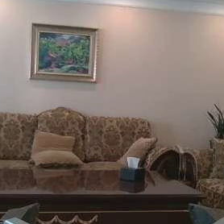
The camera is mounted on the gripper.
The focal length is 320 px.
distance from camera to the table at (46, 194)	1.65 meters
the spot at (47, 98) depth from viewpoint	3.82 meters
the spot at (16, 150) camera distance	3.38 meters
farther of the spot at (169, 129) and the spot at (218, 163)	the spot at (169, 129)
